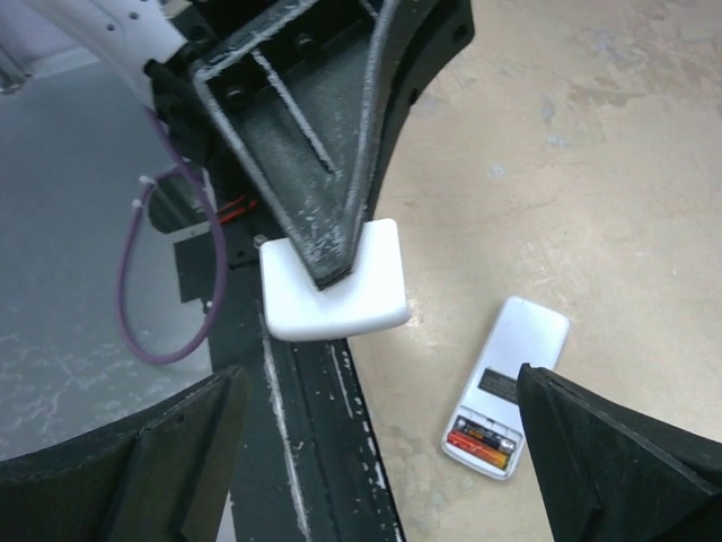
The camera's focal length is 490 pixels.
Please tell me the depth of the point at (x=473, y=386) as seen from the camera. 356mm
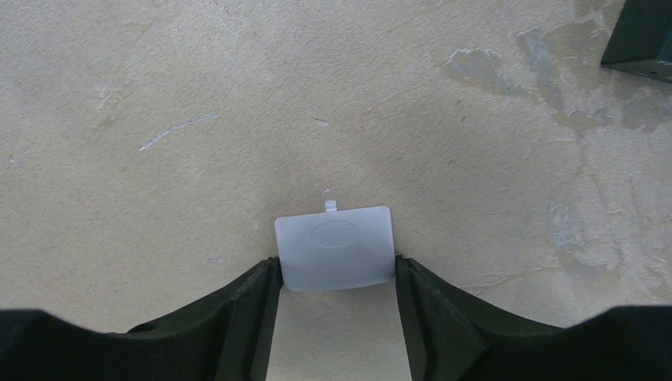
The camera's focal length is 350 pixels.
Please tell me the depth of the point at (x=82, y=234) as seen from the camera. 149mm
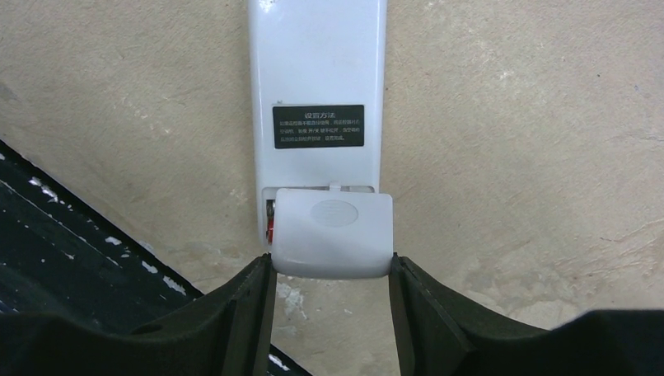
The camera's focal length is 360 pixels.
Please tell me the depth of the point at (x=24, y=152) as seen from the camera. 157mm
